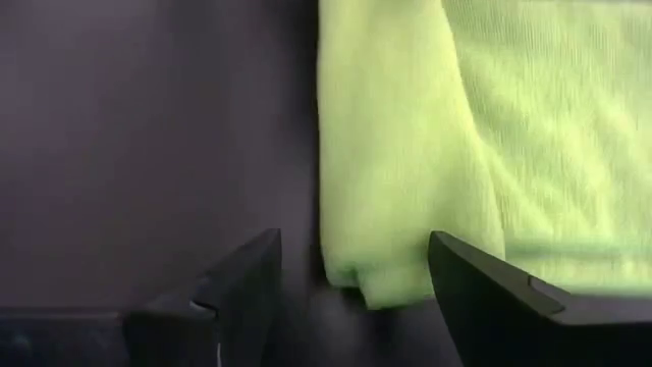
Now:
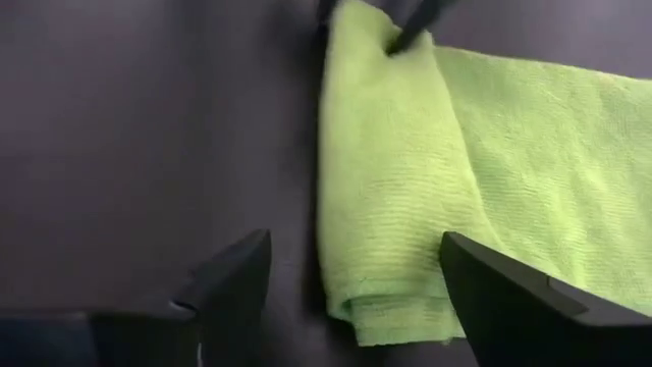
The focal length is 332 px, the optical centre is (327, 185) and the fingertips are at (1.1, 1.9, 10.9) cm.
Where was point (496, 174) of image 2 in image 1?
[512, 122]
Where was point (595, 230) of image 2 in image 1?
[618, 173]
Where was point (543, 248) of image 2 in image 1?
[566, 195]
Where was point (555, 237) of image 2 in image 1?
[578, 183]
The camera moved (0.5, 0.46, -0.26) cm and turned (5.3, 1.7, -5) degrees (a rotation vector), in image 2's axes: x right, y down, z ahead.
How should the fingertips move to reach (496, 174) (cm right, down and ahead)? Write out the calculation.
Same point in image 1: (512, 122)
Lens distortion: small
Corrected for the turn = (512, 122) rotated by (-5.3, -1.7, 5) degrees = (501, 169)
Parallax in x = 501 - 496 = 5 px, too small to triangulate
Depth ≈ 16.1 cm
Right of the camera = (x - centre x) * depth / focal length = (496 - 327) * 16.1 / 332 = 8.2 cm
Down from the camera = (y - centre y) * depth / focal length = (174 - 185) * 16.1 / 332 = -0.5 cm
Offset = (right, down, depth) - fingertips = (8.2, -0.5, 16.1) - (1.1, 1.9, 10.9) = (7.1, -2.4, 5.2) cm
Would the fingertips close on that exact spot? no
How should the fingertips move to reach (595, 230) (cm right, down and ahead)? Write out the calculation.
Same point in image 1: (618, 173)
Lens distortion: small
Corrected for the turn = (618, 173) rotated by (-5.3, -1.7, 5) degrees = (601, 228)
Parallax in x = 601 - 595 = 6 px, too small to triangulate
Depth ≈ 16.1 cm
Right of the camera ≈ 13.2 cm
Down from the camera ≈ 2.3 cm
Offset = (right, down, depth) - fingertips = (13.2, 2.3, 16.1) - (1.1, 1.9, 10.9) = (12.1, 0.4, 5.2) cm
Would the fingertips close on that exact spot? no
